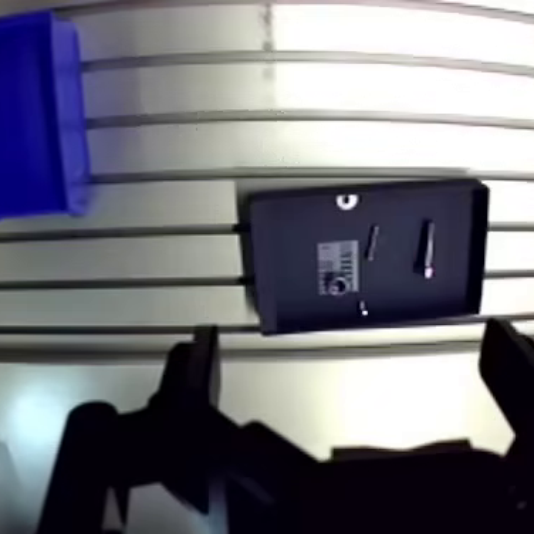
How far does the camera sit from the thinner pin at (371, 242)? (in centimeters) 47.8 centimeters.
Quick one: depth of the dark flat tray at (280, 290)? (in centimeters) 49.6 centimeters.
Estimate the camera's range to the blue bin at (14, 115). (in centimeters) 43.0 centimeters.
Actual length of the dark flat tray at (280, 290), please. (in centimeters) 22.3 centimeters.
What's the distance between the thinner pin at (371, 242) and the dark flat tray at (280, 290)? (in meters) 0.093 meters.
